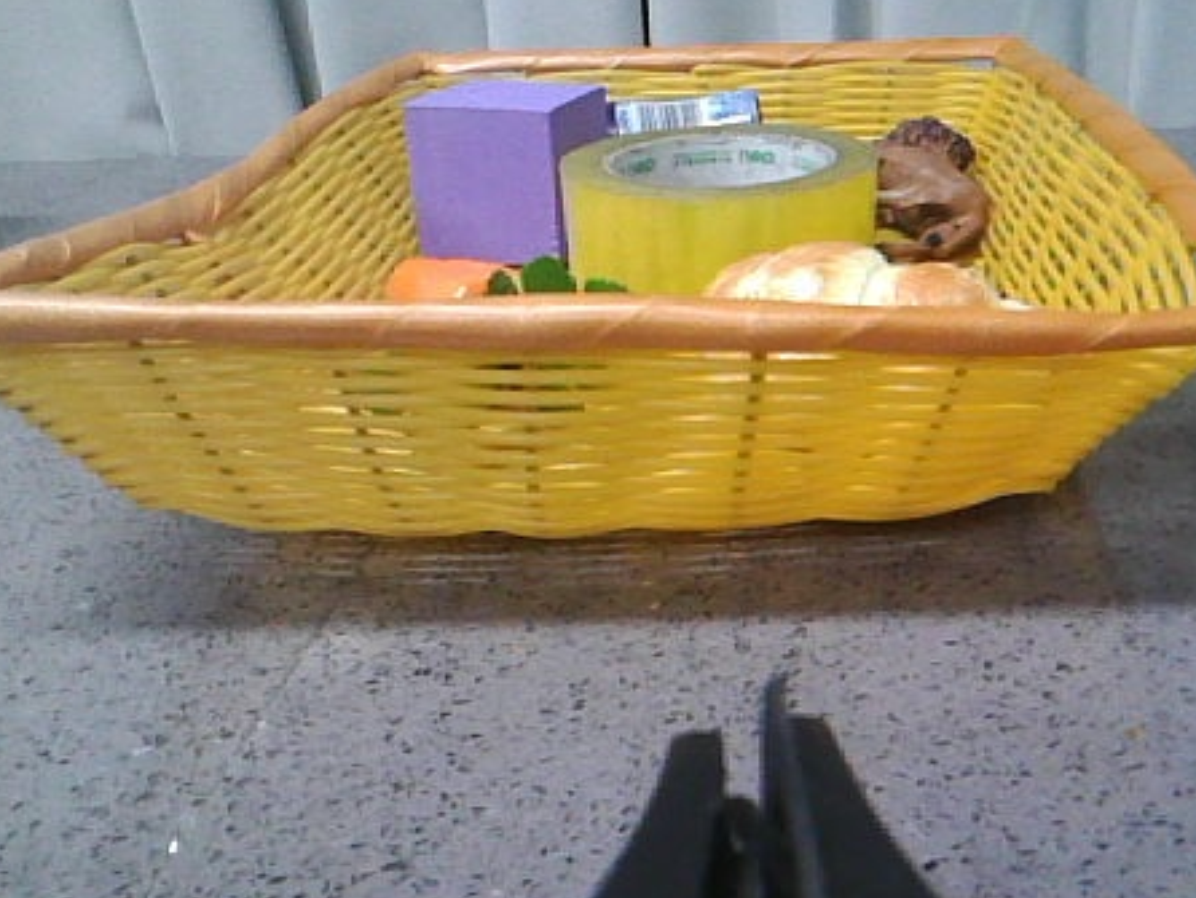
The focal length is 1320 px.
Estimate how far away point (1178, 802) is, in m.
0.239
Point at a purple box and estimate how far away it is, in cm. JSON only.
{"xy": [502, 156], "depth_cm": 49.4}
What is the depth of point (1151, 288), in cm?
32.0
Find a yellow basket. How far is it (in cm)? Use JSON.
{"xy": [607, 379], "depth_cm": 26.4}
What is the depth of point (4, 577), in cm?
33.4
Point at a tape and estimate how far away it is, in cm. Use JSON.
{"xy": [717, 207], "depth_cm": 41.4}
